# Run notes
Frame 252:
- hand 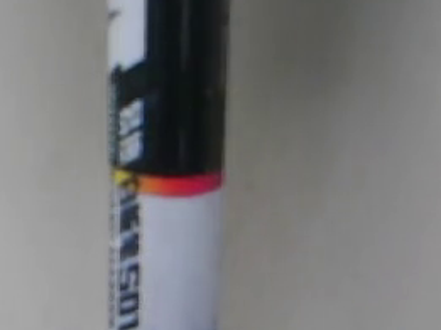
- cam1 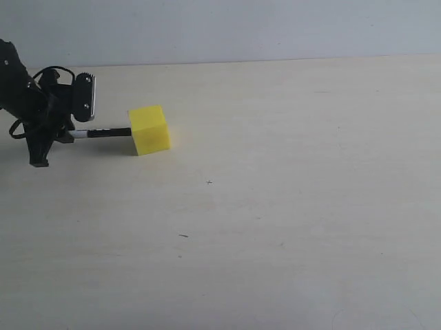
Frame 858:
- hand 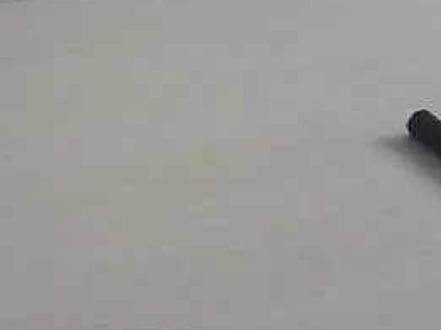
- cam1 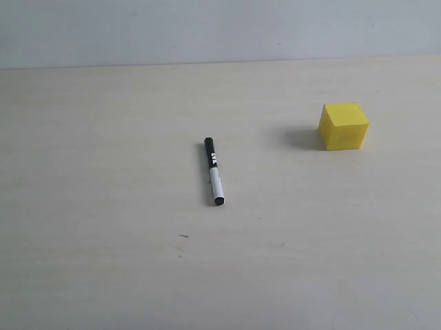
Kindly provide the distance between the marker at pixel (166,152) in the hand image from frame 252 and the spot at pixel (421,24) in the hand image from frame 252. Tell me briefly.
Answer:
Best guess: 4.6 cm.
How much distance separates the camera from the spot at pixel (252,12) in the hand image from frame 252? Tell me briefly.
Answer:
Looks like 12.9 cm.
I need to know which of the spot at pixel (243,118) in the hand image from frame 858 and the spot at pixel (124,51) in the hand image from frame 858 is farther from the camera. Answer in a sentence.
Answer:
That's the spot at pixel (124,51) in the hand image from frame 858.
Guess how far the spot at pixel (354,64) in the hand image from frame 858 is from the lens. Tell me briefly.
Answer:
Roughly 56.7 cm.
